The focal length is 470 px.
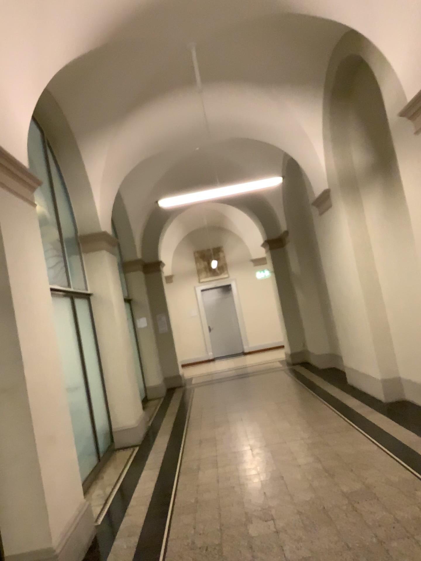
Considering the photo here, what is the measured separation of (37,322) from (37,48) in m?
2.23

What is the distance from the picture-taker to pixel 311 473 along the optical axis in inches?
165

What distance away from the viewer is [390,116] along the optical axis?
4445 millimetres

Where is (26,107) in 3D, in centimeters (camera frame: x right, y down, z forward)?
(-148, -135, 379)

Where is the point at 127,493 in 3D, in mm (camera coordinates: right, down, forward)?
(-792, 2105, 4527)

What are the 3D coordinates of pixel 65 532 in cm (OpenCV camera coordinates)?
(-100, 180, 328)

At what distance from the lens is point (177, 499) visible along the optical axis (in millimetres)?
4168

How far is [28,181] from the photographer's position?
3662mm

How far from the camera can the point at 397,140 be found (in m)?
4.48

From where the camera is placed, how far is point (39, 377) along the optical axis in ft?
11.2

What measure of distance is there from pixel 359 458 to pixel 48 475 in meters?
2.74

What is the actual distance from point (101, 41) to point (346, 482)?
16.0 feet

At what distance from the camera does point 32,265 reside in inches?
136

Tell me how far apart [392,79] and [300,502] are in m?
3.71

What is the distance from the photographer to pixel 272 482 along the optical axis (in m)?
4.16

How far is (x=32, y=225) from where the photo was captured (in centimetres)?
357
